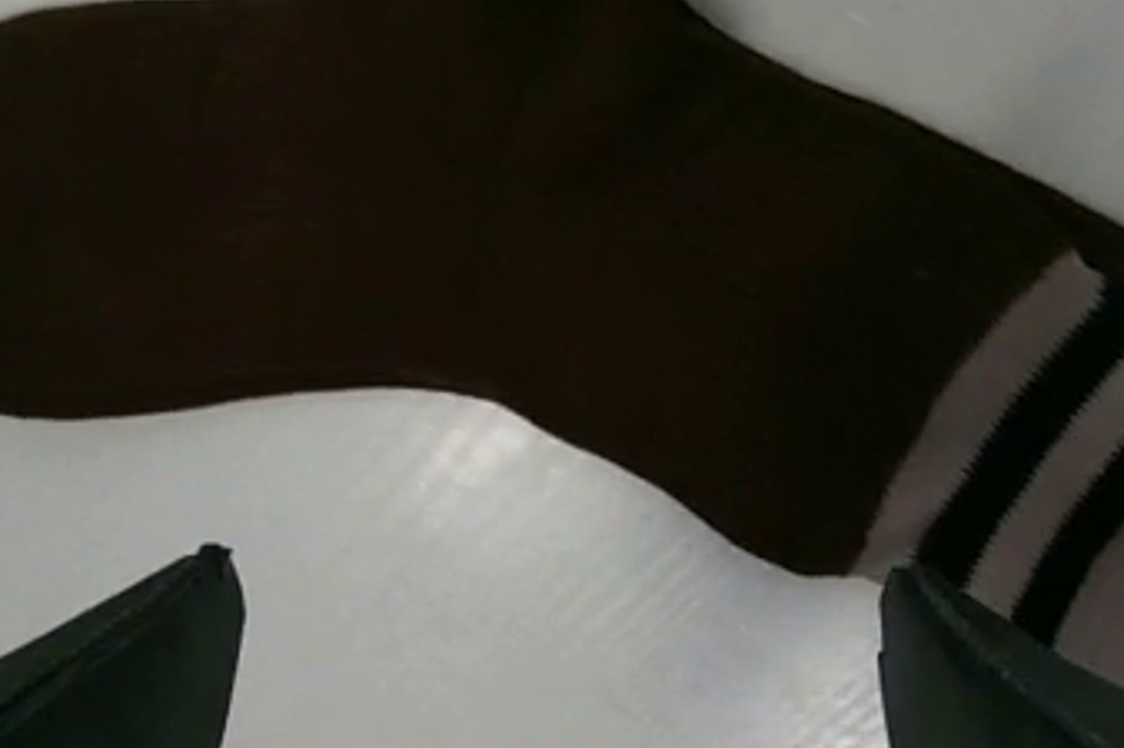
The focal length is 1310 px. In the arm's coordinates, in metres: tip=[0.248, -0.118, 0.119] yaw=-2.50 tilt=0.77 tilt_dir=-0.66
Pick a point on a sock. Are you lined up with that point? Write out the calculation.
Sock: pixel (473, 167)
Going straight down, the gripper lands at: (721, 446)
Gap right in the image: about -0.050 m
Gap up in the image: about 0.054 m
Image right, in the arm's axes = (cos(yaw), sin(yaw)) = (cos(-2.50), sin(-2.50)) = (-0.801, -0.598)
Image up, in the arm's axes = (-sin(yaw), cos(yaw)) = (0.598, -0.801)
Move = gap right * image right + gap up * image up = -0.050 * (-0.801, -0.598) + 0.054 * (0.598, -0.801) = (0.072, -0.013) m
New position = tip + move = (0.248, -0.118) + (0.072, -0.013) = (0.320, -0.131) m
Distance to move = sqrt(0.072^2 + (-0.013)^2) = 0.073 m
Lined up (within 0.02 m)? 0.073 >= 0.02, so no
